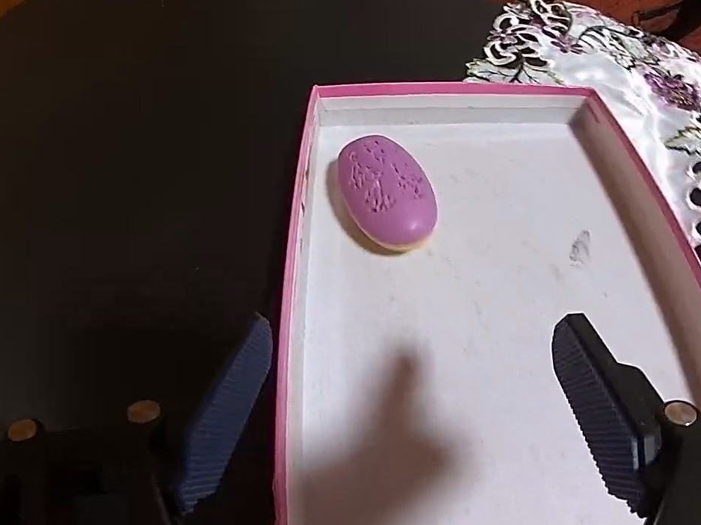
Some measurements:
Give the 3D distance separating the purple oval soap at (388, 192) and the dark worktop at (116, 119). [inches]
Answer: Roughly 9.0 inches
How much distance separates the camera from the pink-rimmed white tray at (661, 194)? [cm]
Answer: Roughly 22.7 centimetres
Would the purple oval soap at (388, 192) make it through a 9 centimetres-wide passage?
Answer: Yep
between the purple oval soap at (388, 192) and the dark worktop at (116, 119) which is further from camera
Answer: The dark worktop
